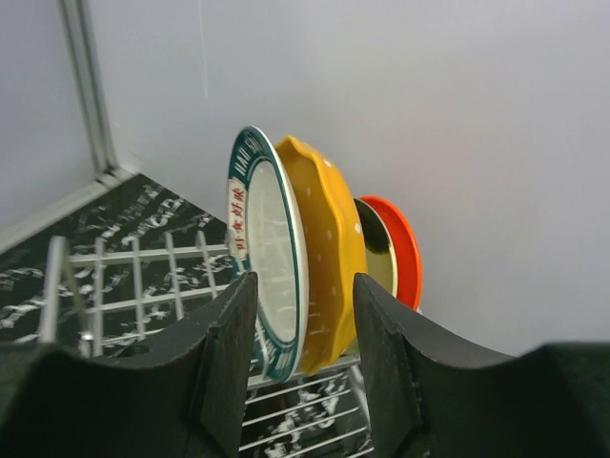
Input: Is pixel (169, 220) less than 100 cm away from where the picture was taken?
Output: Yes.
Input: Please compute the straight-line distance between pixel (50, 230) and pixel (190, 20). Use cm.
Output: 39.6 cm.
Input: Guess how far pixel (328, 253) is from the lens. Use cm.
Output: 24.5 cm.
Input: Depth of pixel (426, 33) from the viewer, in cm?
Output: 36.2 cm.
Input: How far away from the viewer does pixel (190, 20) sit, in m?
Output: 0.478 m.
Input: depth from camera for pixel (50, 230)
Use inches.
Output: 23.5 in.
